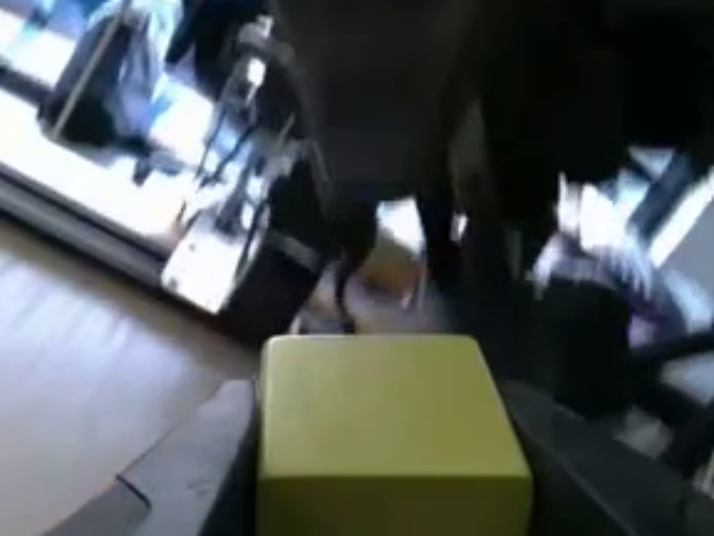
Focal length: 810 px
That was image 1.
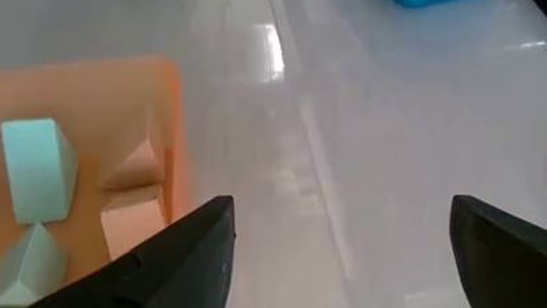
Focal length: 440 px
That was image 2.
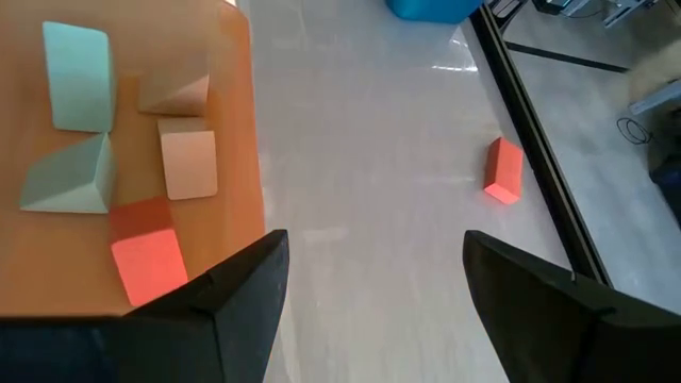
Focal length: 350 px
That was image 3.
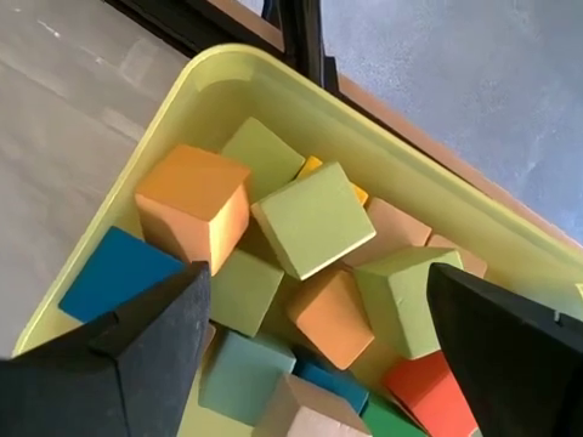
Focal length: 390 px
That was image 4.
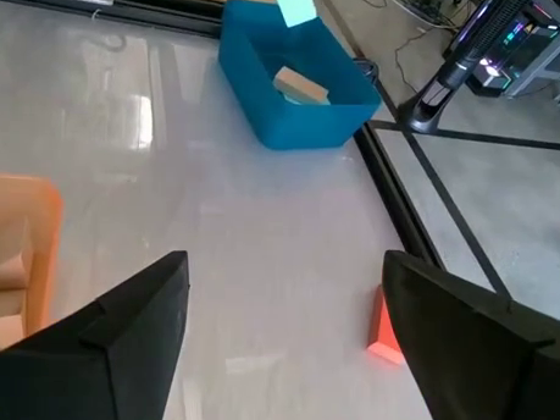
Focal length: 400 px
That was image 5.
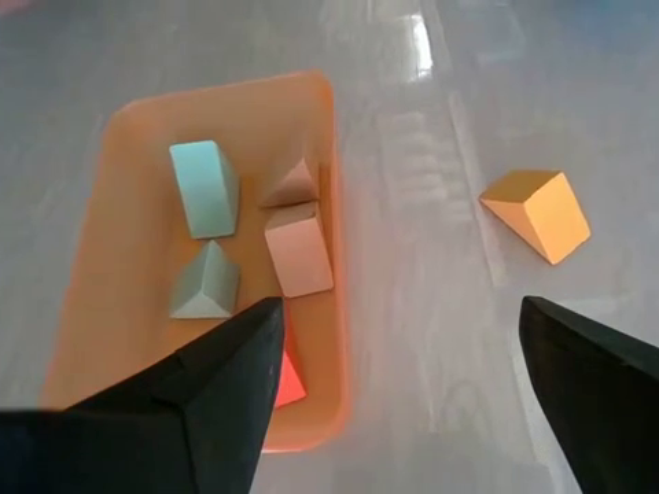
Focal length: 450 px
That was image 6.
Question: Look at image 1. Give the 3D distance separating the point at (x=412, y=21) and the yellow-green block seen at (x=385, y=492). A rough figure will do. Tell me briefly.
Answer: roughly 9 centimeters

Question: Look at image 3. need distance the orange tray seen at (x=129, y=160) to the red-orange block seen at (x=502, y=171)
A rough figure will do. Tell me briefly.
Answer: About 30 centimeters apart.

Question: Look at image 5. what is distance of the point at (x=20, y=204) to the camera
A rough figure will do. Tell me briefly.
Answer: Roughly 22 centimeters from the viewpoint.

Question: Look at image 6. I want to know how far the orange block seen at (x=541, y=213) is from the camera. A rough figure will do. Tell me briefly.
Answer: I'd estimate 23 centimeters.

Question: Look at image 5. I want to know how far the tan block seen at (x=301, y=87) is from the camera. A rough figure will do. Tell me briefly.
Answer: Around 44 centimeters.

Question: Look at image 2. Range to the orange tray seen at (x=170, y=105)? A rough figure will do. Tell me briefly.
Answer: Maybe 25 centimeters.

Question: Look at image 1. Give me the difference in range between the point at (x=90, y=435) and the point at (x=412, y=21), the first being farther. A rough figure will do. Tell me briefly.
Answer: Close to 31 centimeters.

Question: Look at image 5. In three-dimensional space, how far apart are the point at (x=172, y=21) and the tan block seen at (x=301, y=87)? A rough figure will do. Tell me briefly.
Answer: Best guess: 19 centimeters.

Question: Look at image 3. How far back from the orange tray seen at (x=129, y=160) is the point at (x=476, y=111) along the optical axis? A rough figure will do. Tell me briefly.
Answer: Around 16 centimeters, I think.

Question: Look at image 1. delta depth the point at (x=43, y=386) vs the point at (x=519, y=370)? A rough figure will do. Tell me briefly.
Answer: Something like 27 centimeters.

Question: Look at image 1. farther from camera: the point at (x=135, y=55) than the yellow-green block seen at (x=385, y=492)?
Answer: yes

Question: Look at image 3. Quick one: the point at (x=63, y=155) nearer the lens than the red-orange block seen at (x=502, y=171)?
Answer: yes

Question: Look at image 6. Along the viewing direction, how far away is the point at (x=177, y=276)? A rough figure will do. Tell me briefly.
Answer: It's about 27 centimeters away.

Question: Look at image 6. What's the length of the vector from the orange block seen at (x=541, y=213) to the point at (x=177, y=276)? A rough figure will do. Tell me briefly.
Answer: I'd say 21 centimeters.

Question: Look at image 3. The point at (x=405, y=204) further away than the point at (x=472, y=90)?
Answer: no

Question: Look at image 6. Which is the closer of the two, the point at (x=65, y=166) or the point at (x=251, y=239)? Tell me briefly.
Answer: the point at (x=251, y=239)

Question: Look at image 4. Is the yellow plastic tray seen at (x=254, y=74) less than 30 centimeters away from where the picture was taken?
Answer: yes

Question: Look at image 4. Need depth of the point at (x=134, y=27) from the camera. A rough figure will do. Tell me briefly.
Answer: Roughly 18 centimeters.

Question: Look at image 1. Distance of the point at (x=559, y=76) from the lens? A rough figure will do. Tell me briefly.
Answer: Approximately 19 centimeters.

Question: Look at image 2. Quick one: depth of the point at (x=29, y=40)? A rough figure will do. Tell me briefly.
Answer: Approximately 36 centimeters.

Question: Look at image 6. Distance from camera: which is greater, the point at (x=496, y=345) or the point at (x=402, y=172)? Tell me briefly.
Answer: The point at (x=402, y=172), by depth.

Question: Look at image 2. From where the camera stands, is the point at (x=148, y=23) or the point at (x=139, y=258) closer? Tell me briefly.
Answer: The point at (x=139, y=258) is closer.

